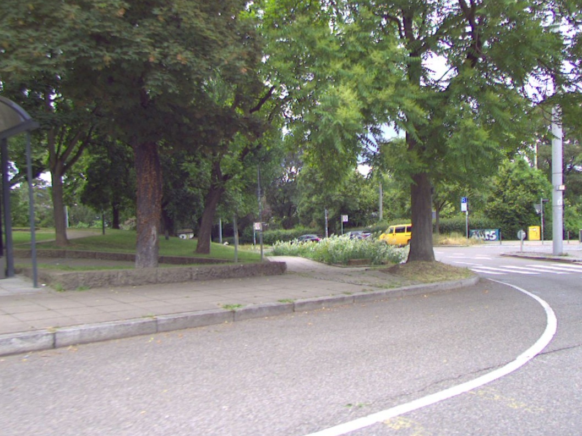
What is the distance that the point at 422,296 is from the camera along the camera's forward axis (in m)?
9.73

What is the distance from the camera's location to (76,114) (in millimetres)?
17754

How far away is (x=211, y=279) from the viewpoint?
10.1m

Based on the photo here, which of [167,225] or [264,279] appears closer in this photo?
[264,279]

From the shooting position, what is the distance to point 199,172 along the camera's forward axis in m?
22.1

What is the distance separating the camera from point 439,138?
1183cm

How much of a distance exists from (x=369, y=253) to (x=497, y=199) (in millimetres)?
28772

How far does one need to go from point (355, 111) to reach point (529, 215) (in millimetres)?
48843

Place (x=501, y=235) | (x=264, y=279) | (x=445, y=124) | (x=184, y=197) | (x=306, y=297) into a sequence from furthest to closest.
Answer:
(x=501, y=235)
(x=184, y=197)
(x=445, y=124)
(x=264, y=279)
(x=306, y=297)

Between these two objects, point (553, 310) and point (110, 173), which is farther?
point (110, 173)

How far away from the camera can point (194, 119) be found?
1114cm

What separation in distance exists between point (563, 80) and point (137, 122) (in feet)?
29.7

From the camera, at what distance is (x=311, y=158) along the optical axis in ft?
81.3

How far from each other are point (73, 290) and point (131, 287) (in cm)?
92

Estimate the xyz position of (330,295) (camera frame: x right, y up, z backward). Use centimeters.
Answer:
(61, -118, -866)

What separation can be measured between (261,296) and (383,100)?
393 centimetres

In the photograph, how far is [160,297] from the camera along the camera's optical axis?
310 inches

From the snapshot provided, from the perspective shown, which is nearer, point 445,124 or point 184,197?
point 445,124

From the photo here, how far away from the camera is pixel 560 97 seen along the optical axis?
40.2 feet

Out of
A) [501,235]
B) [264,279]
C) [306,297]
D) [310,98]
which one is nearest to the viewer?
[306,297]

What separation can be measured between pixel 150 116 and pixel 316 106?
10.6 ft

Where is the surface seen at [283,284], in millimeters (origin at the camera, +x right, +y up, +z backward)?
(-142, -1133, -9691)

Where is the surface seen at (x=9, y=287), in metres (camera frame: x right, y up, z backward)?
(-4.37, -1.04, -8.28)
